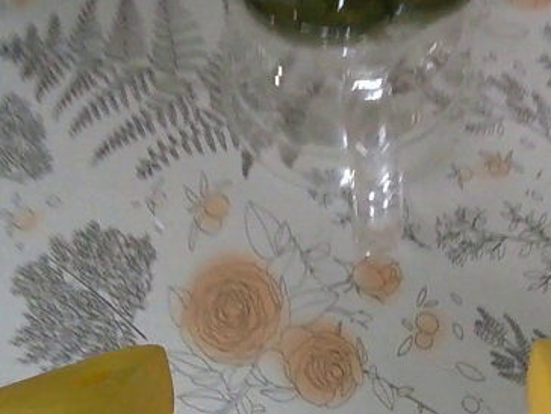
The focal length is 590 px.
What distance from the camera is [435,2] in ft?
0.503

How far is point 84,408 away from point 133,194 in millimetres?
189

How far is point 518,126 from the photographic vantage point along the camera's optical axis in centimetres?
24.6

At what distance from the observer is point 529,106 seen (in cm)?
24.8

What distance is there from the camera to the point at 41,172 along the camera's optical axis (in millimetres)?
268

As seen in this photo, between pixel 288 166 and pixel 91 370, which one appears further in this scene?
pixel 288 166

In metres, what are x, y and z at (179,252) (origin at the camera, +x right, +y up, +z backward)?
(-0.038, -0.018, -0.249)

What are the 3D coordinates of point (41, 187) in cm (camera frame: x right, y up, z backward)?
(-9.9, 0.9, -26.6)

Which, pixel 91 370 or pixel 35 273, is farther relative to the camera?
pixel 35 273

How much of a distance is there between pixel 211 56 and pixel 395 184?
0.344 ft

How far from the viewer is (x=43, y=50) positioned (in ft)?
0.942

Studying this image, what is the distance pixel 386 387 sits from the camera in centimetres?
22.3

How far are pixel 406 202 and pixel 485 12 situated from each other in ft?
0.336

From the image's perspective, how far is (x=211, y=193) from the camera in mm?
255

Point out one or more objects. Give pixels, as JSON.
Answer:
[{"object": "clear glass stand", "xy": [362, 116]}]

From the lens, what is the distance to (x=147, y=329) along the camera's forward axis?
9.51 inches

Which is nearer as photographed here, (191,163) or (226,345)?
(226,345)

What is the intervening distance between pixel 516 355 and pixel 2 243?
0.693 ft
